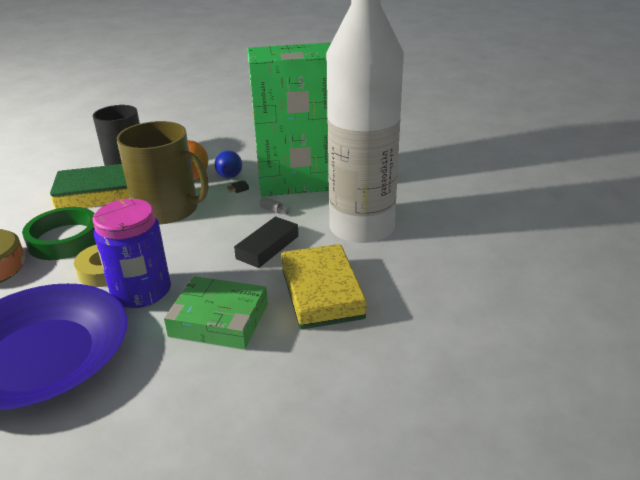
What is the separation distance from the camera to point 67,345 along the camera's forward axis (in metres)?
0.639

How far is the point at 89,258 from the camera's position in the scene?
74.5 cm

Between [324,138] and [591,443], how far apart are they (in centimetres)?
51.4

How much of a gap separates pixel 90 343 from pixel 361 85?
1.316 ft

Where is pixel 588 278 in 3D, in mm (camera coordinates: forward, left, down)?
(720, -315, 45)

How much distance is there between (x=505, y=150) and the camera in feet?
3.314

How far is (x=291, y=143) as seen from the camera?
860 millimetres

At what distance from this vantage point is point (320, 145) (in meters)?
0.867

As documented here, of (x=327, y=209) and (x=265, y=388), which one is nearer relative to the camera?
(x=265, y=388)

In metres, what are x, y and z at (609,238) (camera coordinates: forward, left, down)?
(0.788, -0.372, -0.002)

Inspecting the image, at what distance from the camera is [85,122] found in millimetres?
1152

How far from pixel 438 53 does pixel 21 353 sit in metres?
1.158

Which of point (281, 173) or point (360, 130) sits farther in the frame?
point (281, 173)

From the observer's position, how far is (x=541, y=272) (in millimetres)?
732

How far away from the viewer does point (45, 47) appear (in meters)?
1.575

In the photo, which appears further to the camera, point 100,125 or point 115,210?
point 100,125

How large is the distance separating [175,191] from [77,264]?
0.533 ft
